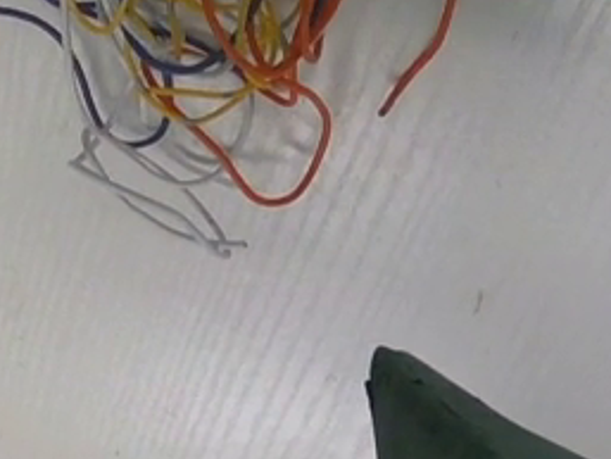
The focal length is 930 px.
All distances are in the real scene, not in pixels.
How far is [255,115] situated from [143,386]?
0.307 ft

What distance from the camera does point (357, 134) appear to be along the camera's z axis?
0.228 meters

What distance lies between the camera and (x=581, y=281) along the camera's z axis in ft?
0.773

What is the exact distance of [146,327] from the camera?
263mm

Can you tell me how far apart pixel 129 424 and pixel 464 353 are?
104 mm

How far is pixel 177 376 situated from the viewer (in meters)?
0.269

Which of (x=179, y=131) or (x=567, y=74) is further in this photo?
(x=179, y=131)

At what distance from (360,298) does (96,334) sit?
7.9 centimetres

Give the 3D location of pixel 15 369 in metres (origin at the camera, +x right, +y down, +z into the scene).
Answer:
(-0.090, 0.044, 0.278)

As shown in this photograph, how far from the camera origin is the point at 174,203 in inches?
9.60

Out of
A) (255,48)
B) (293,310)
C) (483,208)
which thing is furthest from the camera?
(293,310)

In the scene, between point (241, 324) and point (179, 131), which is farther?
point (241, 324)

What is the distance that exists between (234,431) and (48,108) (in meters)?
0.109

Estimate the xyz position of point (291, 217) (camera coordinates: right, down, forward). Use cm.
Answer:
(-0.4, -0.3, 24.0)

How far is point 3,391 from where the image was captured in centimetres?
28.4

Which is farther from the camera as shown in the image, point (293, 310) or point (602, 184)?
point (293, 310)

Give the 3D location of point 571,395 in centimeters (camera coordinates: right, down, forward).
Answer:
(6.9, 4.4, 25.0)

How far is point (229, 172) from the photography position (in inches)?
9.28

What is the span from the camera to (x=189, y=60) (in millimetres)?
225

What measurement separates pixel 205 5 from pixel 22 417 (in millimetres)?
154

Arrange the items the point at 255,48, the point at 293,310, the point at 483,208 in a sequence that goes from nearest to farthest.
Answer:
the point at 255,48
the point at 483,208
the point at 293,310

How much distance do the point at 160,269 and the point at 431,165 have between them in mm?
79

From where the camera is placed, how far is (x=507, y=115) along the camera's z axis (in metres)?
0.220
